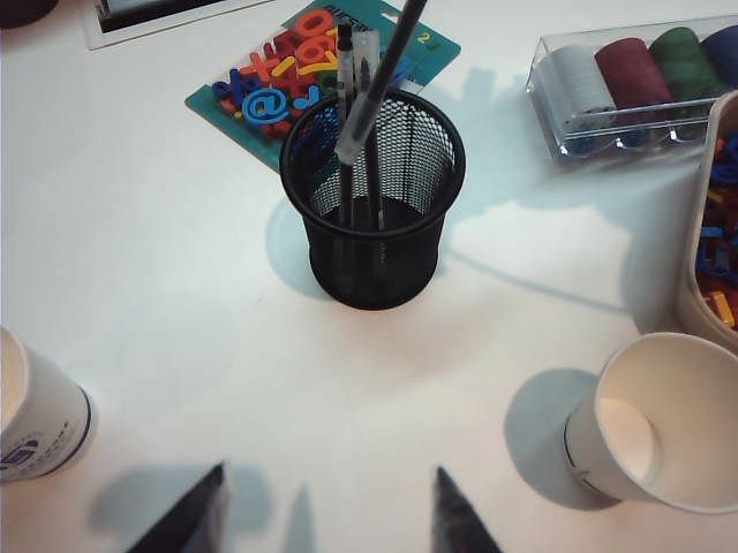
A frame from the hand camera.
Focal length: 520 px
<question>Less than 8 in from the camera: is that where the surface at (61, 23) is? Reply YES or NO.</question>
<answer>NO</answer>
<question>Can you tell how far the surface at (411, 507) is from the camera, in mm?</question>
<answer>278 mm</answer>
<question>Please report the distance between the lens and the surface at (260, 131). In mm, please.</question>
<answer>381 mm</answer>
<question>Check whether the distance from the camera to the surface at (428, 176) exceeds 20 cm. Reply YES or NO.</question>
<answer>YES</answer>
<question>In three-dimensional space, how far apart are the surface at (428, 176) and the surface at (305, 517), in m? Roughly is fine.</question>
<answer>0.20 m</answer>
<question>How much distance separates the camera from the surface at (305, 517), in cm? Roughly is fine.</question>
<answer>28 cm</answer>
